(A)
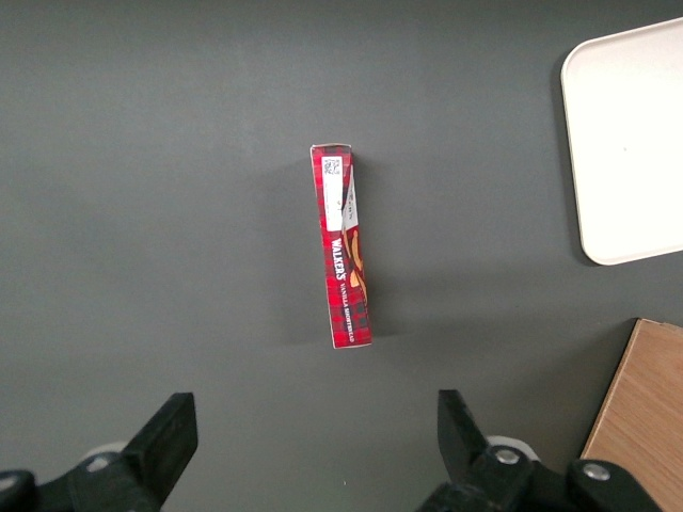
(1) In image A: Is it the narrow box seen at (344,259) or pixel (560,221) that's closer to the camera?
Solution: The narrow box seen at (344,259)
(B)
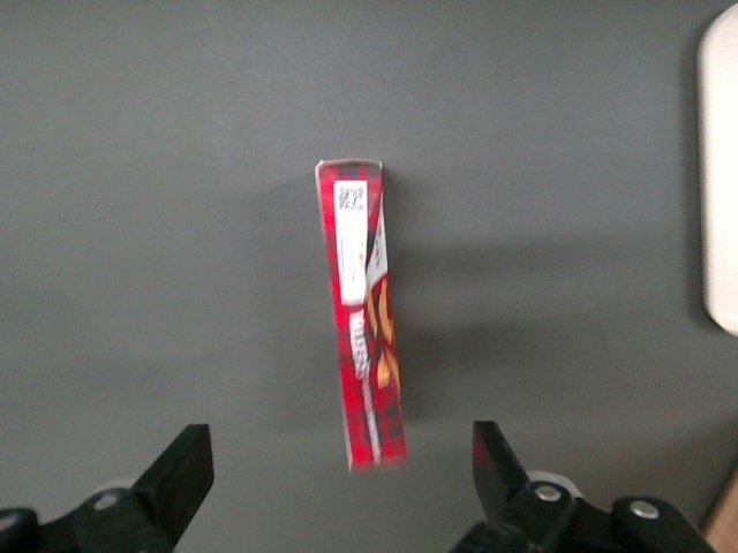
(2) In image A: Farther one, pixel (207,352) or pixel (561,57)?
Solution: Pixel (207,352)
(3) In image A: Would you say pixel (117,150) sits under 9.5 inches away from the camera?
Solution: No
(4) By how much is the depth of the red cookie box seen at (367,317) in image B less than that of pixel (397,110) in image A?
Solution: 7.8 inches
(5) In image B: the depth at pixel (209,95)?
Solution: ~13.8 inches
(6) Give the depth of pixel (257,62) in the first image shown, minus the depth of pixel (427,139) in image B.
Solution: 5.0 inches
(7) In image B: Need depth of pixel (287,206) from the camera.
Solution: ~14.6 inches
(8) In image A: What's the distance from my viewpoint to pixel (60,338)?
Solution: ~21.9 inches
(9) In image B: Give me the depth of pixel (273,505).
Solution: ~17.5 inches
